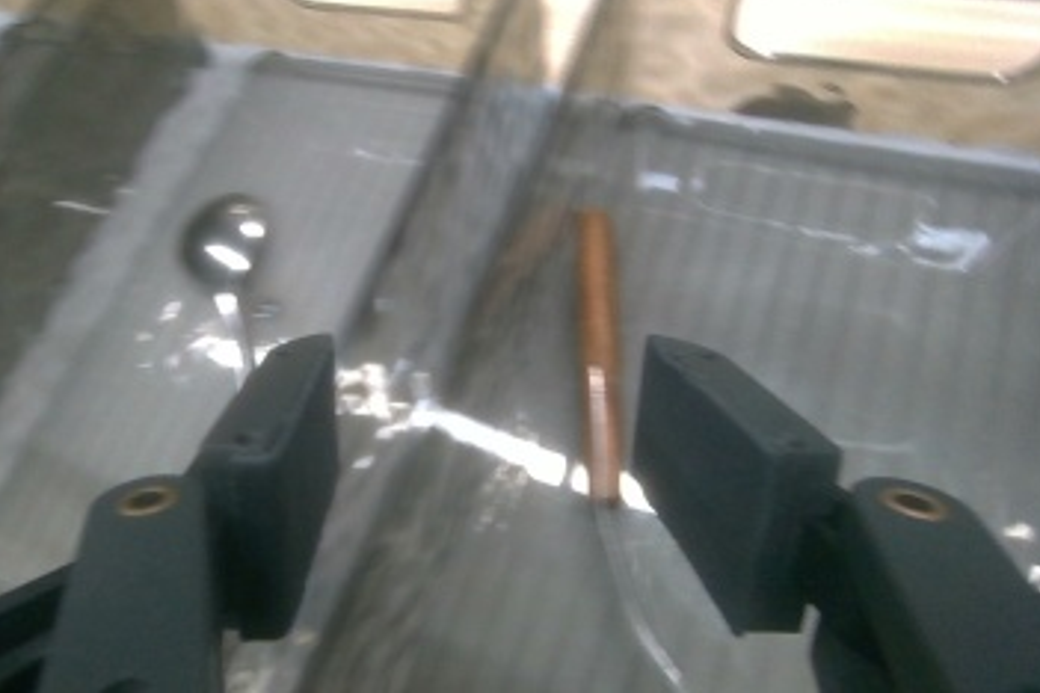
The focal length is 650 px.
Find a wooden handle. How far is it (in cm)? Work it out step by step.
Pixel: (597, 256)
Opposite edges: (594, 211), (607, 501)
Span in pixels = √((607 - 594)² + (501 - 211)²) = 290 px
Real span ≈ 9.5 cm
Distance = focal length · real span / span in pixels = 650 · 9.5 / 290 = 21.3 cm
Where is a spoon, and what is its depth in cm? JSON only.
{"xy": [226, 229], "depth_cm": 27.4}
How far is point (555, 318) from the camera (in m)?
0.220
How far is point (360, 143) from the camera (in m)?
0.279
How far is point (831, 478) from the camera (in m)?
0.068
